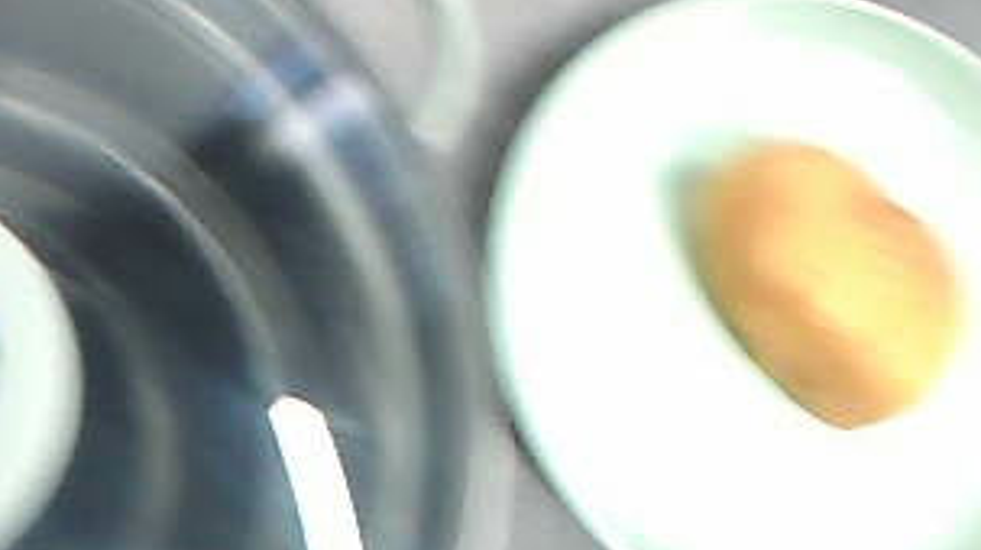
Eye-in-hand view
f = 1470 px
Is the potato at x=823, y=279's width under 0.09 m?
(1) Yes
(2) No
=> 1
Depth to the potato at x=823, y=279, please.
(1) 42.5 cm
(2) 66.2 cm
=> 1
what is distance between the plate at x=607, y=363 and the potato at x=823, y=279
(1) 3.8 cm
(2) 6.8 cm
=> 2
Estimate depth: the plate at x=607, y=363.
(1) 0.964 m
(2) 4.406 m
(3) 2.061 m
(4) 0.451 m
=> 4
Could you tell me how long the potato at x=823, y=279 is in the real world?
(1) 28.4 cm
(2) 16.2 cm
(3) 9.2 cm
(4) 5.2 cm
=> 3
